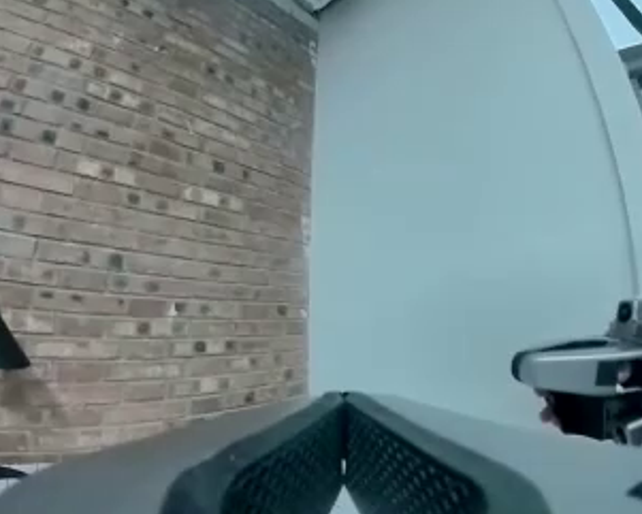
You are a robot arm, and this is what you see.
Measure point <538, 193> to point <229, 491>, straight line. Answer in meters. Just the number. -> 0.909
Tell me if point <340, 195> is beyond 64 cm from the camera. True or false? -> true
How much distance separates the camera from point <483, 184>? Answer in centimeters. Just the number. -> 84.0
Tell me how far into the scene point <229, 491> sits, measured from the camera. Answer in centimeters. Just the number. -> 6.0
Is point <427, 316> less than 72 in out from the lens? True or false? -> true
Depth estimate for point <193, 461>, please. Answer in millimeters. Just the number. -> 68
